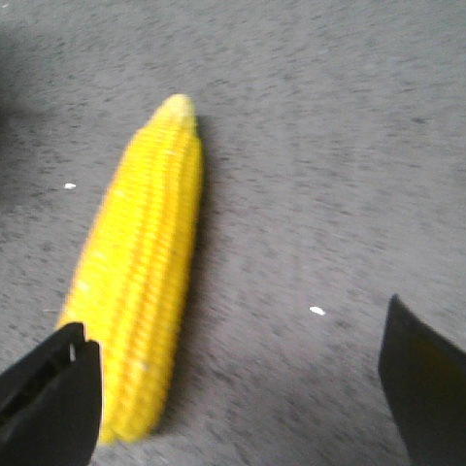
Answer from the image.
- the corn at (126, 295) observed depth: 20 cm
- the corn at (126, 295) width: 5 cm
